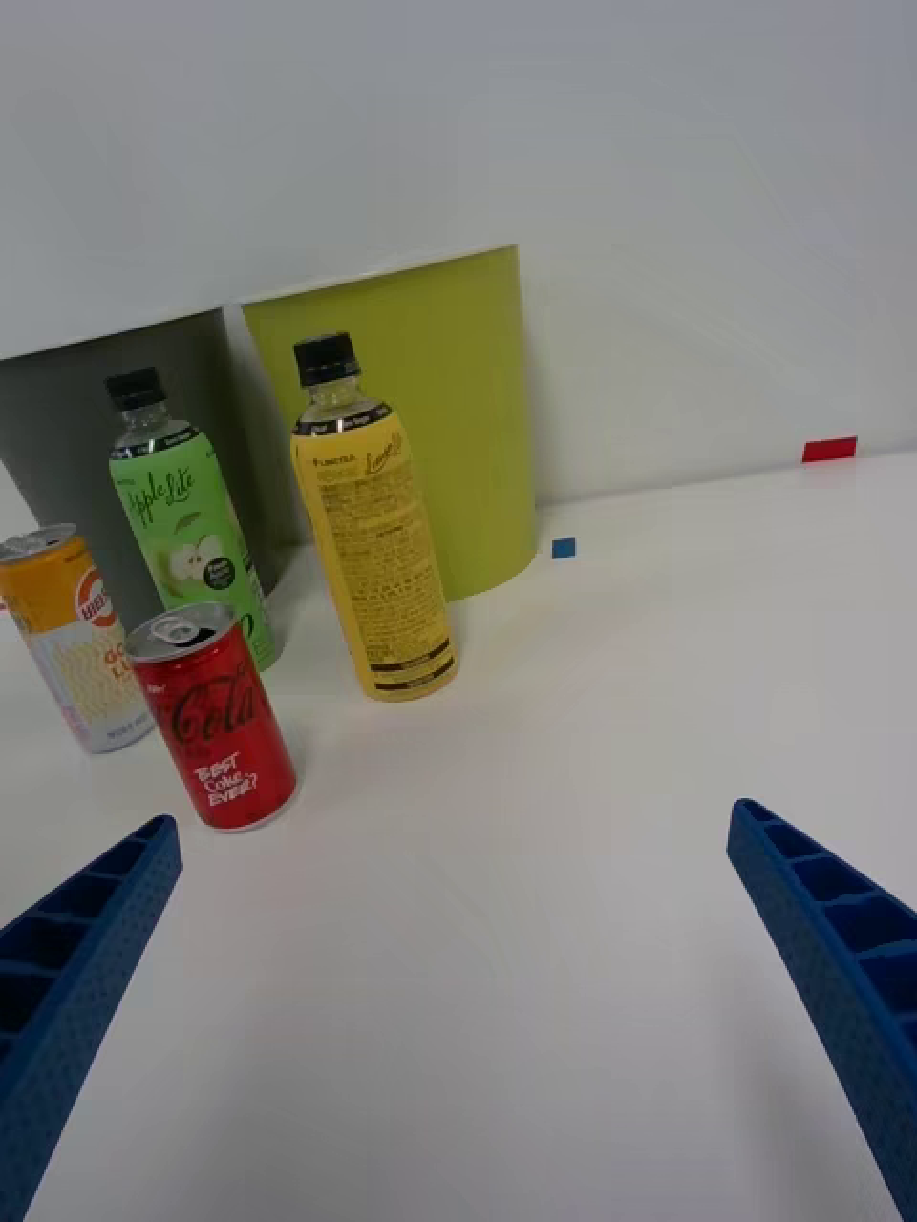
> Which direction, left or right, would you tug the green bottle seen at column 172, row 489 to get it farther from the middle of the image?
left
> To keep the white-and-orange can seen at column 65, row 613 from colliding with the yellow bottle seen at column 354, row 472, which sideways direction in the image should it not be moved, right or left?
right
